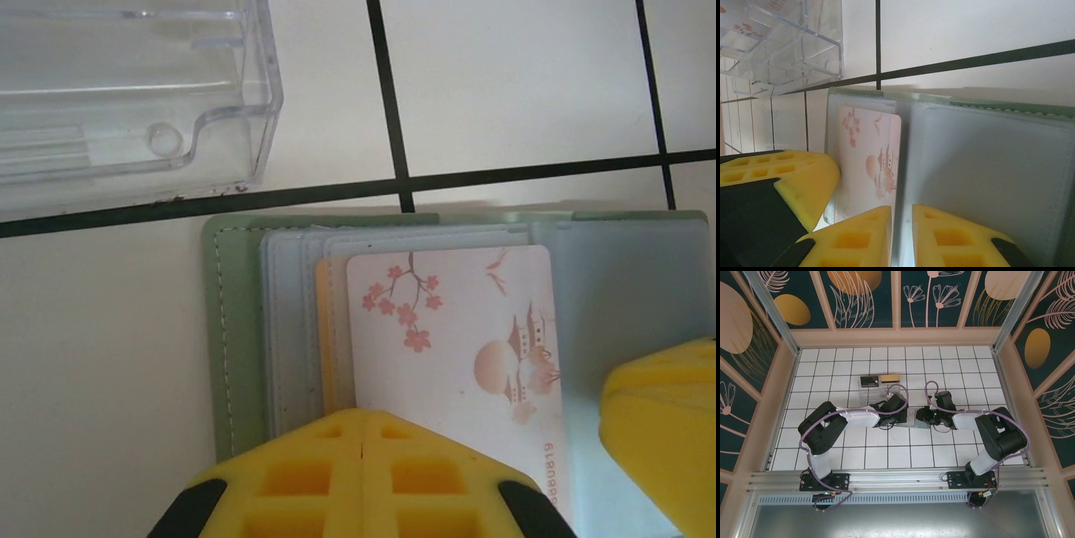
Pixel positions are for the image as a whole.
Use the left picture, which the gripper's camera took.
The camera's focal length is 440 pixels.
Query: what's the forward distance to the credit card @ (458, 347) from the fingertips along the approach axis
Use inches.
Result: 0.6
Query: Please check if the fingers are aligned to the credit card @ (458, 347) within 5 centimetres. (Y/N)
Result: Y.
